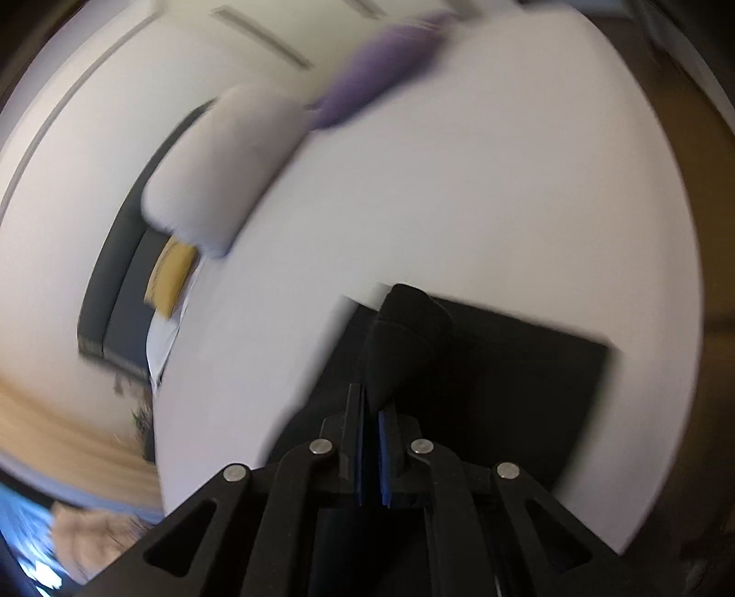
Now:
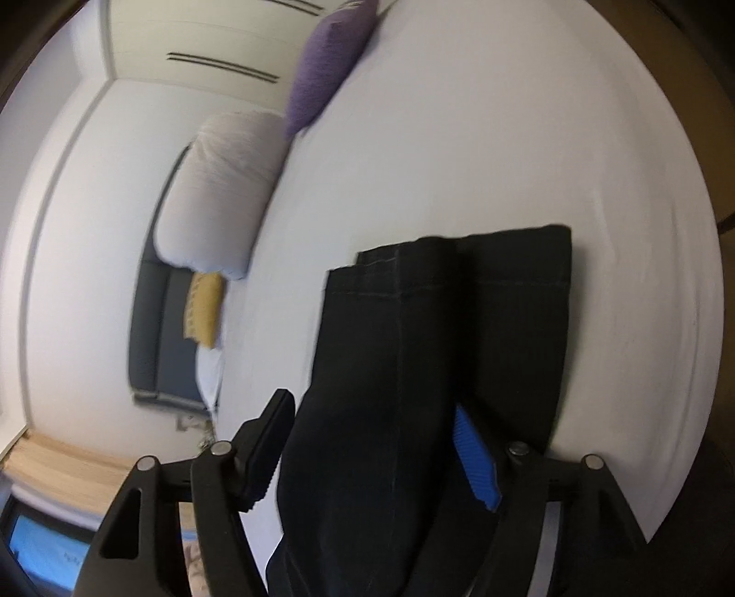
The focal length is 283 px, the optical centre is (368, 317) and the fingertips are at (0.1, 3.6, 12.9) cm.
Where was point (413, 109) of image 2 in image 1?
[464, 160]
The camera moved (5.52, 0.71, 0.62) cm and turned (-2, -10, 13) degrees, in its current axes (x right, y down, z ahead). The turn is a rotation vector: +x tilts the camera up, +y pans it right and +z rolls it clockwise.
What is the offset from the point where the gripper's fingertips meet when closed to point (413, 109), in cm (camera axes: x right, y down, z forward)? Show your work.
In image 1: (464, 160)
Lens distortion: significant, but it mostly cancels in the depth
Corrected for the turn = (464, 160) rotated by (2, 10, -13) degrees = (482, 110)
Shift in x = 482 - 413 = 69 px
Pixels from centre = 482 - 368 = 114 px
Depth = (focal length * move right - pixels from centre * move ahead) / shift = (283 * 5.52 - 114 * 0.62) / 69 = (1562.16 - 70.68) / 69 = 1491.48 / 69 = 21.6 cm
Right of the camera ≈ 4.3 cm
Down from the camera ≈ -20.1 cm
From the fingertips = (right, down, depth) - fingertips = (4.3, -20.1, 21.6) - (0.1, 3.6, 12.9) = (4.2, -23.7, 8.7) cm
Is that point where the fingertips would close? no
